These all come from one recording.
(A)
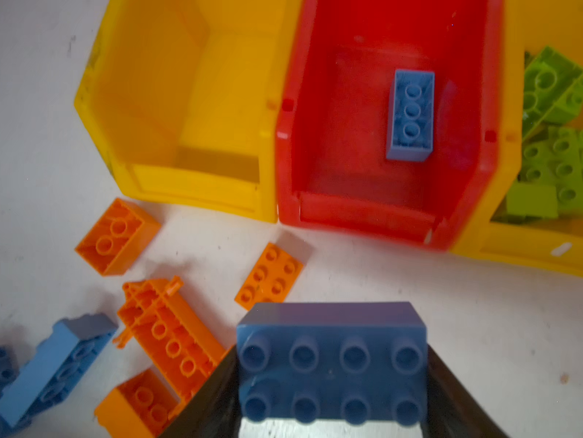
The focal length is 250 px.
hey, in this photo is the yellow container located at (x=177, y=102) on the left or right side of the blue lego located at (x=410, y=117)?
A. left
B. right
A. left
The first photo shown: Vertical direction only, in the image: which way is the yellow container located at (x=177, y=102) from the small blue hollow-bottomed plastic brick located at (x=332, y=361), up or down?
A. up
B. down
A. up
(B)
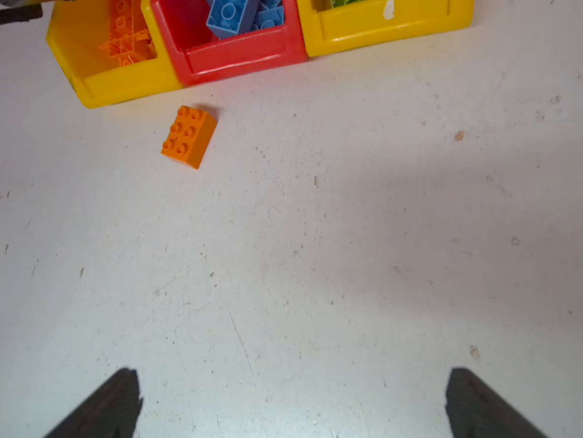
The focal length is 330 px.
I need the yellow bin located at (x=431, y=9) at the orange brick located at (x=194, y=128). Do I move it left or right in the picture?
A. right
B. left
B. left
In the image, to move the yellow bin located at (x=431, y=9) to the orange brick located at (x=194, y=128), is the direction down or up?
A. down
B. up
A. down
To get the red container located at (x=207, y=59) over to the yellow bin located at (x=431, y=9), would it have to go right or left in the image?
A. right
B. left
A. right
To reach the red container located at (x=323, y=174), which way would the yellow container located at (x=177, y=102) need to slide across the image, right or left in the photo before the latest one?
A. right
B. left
A. right
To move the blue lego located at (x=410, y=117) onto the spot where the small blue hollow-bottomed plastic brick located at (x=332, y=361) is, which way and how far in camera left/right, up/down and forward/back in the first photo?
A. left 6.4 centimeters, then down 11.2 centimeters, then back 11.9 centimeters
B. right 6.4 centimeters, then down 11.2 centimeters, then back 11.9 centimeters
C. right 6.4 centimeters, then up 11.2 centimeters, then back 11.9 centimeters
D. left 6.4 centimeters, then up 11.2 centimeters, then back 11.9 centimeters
A. left 6.4 centimeters, then down 11.2 centimeters, then back 11.9 centimeters
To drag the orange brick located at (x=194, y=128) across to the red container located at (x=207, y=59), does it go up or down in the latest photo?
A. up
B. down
A. up
